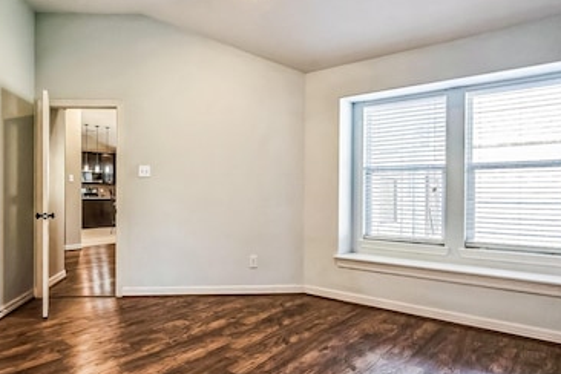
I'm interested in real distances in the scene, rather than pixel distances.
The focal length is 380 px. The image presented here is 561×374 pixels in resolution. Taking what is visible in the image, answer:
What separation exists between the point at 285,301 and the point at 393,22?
2.70 meters

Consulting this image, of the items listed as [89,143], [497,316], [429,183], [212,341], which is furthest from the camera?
[89,143]

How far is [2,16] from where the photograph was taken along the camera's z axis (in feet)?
10.00

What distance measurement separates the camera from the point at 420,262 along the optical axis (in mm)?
3828

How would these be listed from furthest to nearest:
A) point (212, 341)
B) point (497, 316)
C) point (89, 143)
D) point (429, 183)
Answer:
point (89, 143), point (429, 183), point (497, 316), point (212, 341)

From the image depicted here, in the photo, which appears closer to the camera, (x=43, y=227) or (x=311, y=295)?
(x=43, y=227)

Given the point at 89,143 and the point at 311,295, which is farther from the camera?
the point at 89,143

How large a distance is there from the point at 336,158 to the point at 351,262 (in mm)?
1100

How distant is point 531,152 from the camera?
3.65 meters

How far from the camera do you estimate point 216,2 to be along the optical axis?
3.58m

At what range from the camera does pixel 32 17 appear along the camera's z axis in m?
3.66

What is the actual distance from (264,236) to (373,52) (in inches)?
82.6

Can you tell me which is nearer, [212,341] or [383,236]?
[212,341]

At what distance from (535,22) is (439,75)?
2.26 ft

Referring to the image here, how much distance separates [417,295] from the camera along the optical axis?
3.76 meters

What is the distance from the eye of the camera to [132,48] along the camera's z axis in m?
3.96

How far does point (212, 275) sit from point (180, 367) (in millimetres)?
1822

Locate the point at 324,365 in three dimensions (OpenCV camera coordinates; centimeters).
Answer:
(25, 115, 245)

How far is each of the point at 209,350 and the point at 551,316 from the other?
259 centimetres

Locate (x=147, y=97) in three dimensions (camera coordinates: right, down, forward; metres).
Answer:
(-1.44, -0.95, 3.97)

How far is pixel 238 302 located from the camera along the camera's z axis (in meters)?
3.79

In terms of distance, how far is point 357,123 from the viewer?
444cm

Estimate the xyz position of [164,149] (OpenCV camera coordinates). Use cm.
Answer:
(-127, -40, 398)
